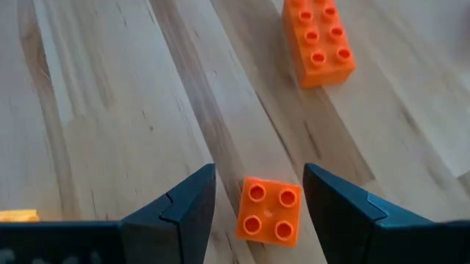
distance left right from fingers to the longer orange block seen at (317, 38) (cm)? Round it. right by 4 cm
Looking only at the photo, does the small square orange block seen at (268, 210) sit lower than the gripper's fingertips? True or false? true
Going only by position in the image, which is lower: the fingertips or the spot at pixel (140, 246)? the spot at pixel (140, 246)
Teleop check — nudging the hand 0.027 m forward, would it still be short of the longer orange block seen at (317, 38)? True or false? true
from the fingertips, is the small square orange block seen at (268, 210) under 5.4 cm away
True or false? true
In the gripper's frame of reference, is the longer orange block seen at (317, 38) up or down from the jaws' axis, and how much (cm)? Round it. up by 6 cm
